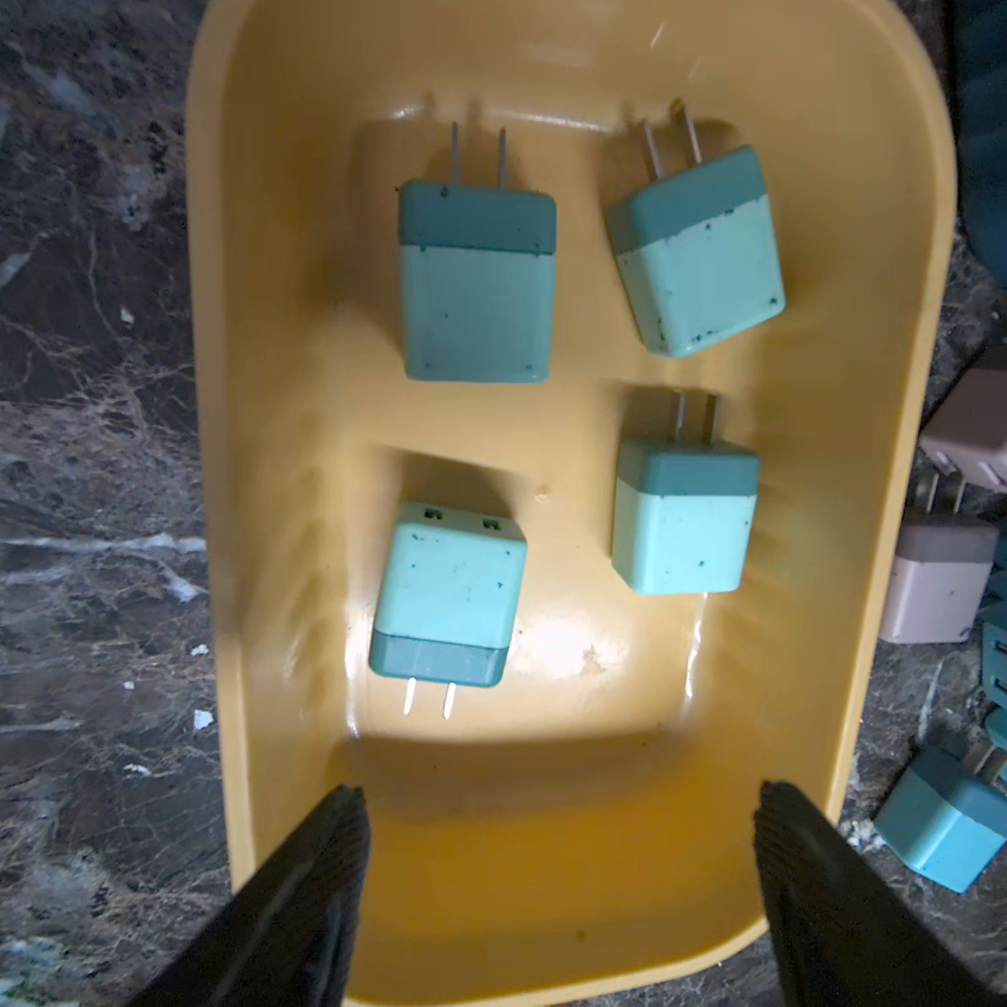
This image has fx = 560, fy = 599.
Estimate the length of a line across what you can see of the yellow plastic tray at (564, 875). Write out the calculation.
Actual size ≈ 16.6 cm
Edge pixels: (206, 502), (901, 502)
Apparent size = 901 − 206 = 695 px
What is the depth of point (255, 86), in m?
0.111
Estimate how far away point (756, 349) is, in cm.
19.5
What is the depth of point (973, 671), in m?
0.258
